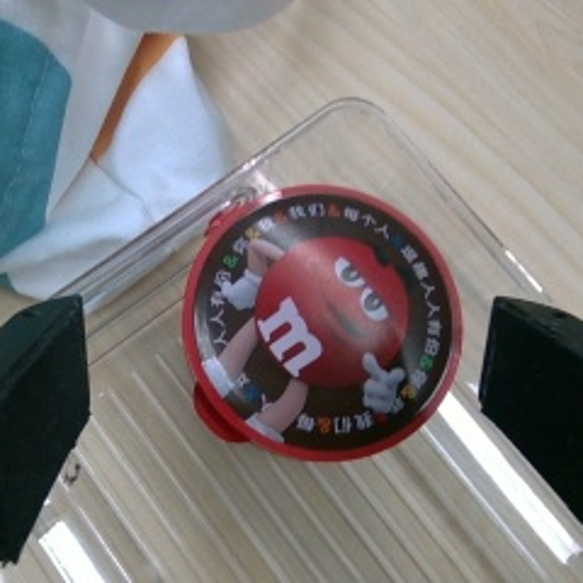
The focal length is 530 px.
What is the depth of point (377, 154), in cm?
21.9
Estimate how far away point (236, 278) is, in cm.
11.8
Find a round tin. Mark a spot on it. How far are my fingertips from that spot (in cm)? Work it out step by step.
Where the fingertips would meet: at (278, 322), depth ≈ 11.2 cm
Round tin: at (321, 302), depth ≈ 11.6 cm
Forward = object depth - fingertip depth = 11.6 - 11.2 = 0.4 cm
Right of the fingertips ≈ 1.0 cm
Down from the fingertips ≈ -0.4 cm
Distance = √(forward² + right² + down²) = √(0.4² + 1.0² + (-0.4)²) = 1.1 cm
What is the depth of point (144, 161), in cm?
18.3
